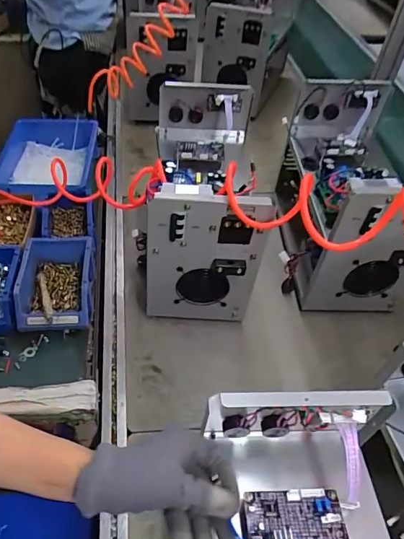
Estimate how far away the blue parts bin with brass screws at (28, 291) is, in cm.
77.6
